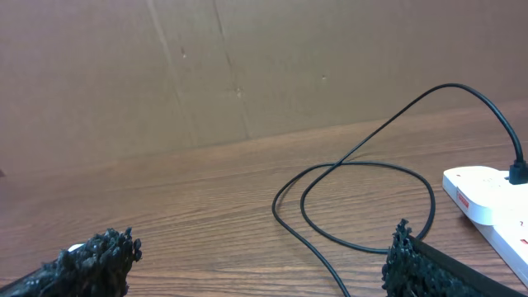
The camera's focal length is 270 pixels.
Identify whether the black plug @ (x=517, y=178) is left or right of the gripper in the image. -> Right
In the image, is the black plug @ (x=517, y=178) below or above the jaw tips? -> Above
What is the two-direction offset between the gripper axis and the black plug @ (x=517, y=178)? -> 0.245 metres right, 0.062 metres down
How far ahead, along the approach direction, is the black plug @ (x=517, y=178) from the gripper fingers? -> Approximately 0.150 metres
